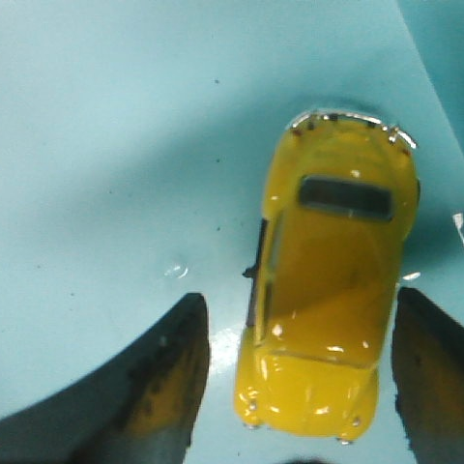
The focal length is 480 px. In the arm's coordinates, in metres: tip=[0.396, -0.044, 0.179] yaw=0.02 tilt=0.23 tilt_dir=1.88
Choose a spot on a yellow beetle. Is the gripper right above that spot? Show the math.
Yellow beetle: pixel (341, 192)
Going straight down, the gripper lands at: (296, 330)
Error right in the image ~ 0.010 m
Error up in the image ~ 0.037 m
Image right, in the arm's axes = (cos(yaw), sin(yaw)) = (cos(0.02), sin(0.02)) = (1.000, 0.020)
Image up, in the arm's axes = (-sin(yaw), cos(yaw)) = (-0.020, 1.000)
Move = error right * image right + error up * image up = 0.010 * (1.000, 0.020) + 0.037 * (-0.020, 1.000) = (0.009, 0.037) m
Target = tip + move = (0.396, -0.044) + (0.009, 0.037) = (0.405, -0.007) m
Length of the move = sqrt(0.009**2 + 0.037**2) = 0.038 m
Lined up (within 0.02 m)? 0.038 >= 0.02, so no
